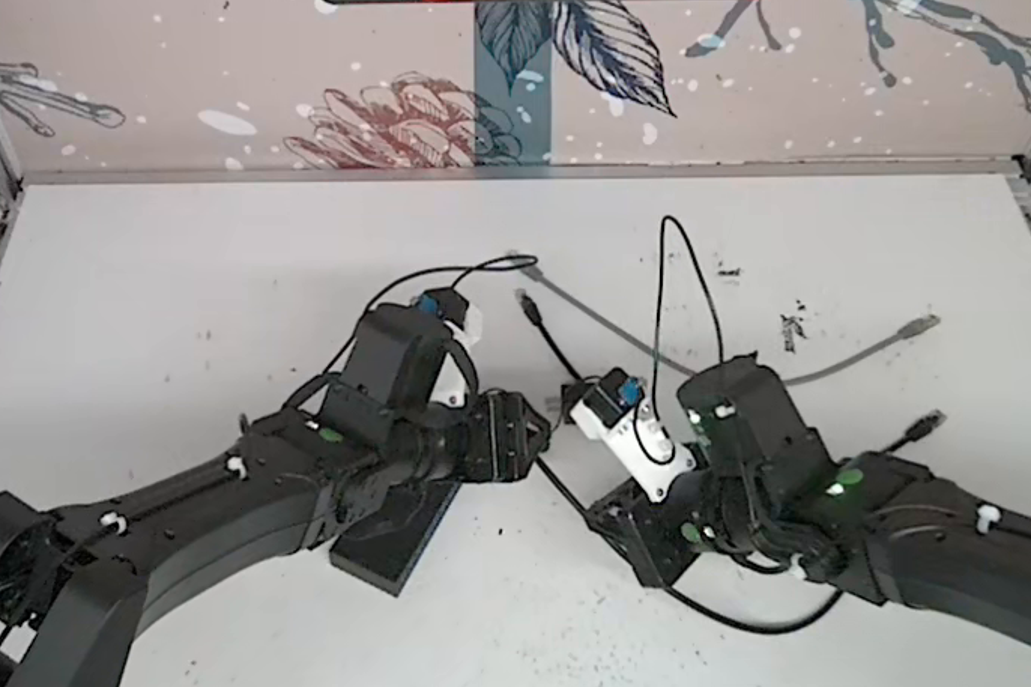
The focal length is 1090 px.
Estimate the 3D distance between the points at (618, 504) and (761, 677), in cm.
21.2
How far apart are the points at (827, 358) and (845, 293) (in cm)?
8.0
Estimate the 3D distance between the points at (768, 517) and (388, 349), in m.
0.26
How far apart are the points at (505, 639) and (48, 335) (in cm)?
55.5
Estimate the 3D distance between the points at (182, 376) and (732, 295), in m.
0.57
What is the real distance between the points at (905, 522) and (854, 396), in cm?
49.1
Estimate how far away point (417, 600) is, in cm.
92.1
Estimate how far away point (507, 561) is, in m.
0.94
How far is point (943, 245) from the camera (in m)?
1.19
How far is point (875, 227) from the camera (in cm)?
121.0
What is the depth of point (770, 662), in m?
0.88
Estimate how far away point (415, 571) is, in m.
0.93
